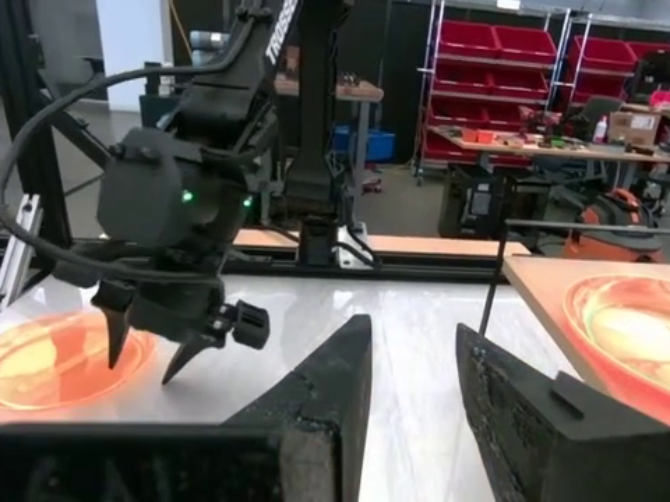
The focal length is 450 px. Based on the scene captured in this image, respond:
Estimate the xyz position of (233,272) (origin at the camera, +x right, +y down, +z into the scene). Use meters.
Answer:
(-0.140, 0.030, 0.638)

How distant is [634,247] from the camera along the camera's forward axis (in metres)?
2.008

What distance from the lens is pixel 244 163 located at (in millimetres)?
348

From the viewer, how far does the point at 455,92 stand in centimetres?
359.7

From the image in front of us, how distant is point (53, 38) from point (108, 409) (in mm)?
5332

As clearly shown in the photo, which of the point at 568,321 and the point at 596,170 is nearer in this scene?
the point at 568,321

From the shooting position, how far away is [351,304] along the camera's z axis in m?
0.576

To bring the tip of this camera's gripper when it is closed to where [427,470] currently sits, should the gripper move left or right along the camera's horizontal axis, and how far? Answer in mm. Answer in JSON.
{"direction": "right", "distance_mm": 56}

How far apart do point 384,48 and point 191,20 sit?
5.220 ft

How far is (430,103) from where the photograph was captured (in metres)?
3.684

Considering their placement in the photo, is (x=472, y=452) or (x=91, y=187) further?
(x=91, y=187)

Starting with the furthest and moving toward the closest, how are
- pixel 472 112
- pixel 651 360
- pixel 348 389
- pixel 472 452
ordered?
pixel 472 112 > pixel 472 452 > pixel 651 360 > pixel 348 389

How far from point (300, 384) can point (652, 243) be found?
8.092ft

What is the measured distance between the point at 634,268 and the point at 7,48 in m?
0.682

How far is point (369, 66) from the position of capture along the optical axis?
402.0 centimetres

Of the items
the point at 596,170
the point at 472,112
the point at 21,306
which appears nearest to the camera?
the point at 21,306

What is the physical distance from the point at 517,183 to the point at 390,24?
1980mm

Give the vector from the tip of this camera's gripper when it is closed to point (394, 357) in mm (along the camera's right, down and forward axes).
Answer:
(47, 95, 372)

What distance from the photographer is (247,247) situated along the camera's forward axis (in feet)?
2.281

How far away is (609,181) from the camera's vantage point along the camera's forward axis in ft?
10.417

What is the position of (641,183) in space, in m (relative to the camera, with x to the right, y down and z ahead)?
(2.412, -0.534, 3.384)

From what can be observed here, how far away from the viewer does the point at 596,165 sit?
127.94 inches

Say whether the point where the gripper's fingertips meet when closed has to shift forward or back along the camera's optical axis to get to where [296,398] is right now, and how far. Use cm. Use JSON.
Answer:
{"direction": "back", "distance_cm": 4.2}

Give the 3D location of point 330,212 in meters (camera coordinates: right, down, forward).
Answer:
(-0.006, -0.053, 0.622)

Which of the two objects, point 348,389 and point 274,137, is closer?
point 348,389

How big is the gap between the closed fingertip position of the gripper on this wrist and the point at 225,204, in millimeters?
274

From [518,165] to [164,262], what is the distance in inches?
122.86
